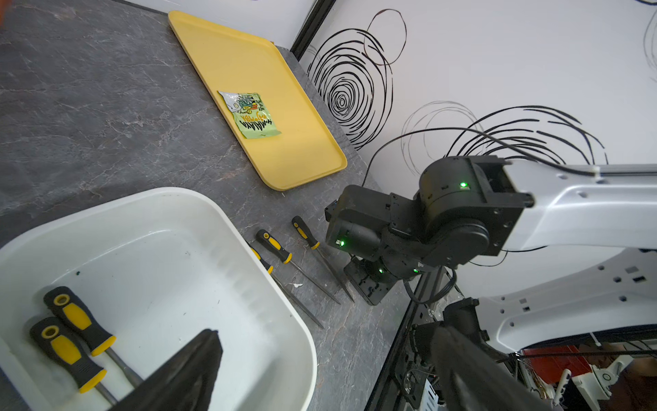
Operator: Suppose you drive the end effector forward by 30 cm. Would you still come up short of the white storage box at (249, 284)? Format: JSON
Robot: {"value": false}
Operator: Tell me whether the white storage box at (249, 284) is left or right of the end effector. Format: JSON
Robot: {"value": "left"}
